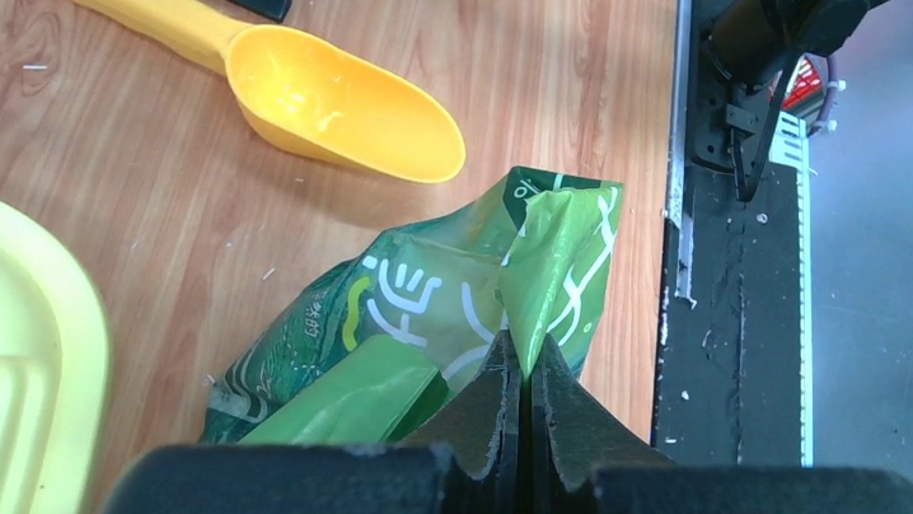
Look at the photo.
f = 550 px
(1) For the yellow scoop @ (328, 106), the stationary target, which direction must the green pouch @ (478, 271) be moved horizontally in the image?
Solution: Left.
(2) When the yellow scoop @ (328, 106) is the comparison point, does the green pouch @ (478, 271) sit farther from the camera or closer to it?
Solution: Closer.
